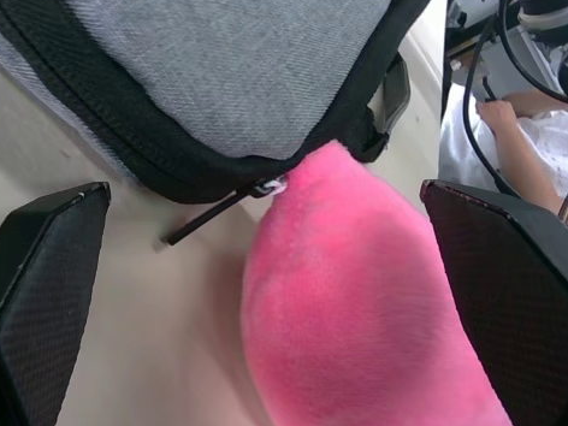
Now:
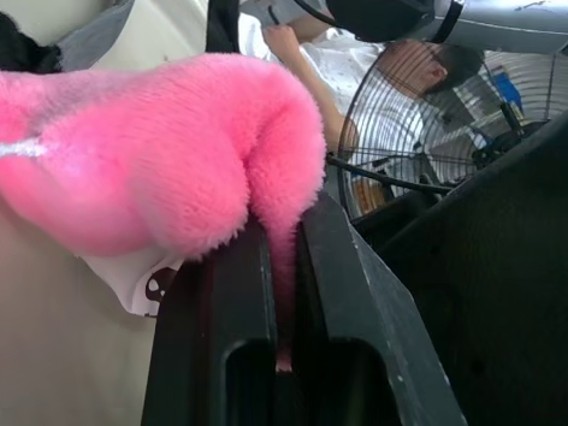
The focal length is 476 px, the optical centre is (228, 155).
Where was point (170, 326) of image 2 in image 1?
on the gripper
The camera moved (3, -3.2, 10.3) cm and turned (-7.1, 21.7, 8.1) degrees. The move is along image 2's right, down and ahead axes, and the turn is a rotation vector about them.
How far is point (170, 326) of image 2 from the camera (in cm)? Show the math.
Match in image 1: it moves with the camera, so can't triangulate
Depth by eye ≈ 6.3 cm
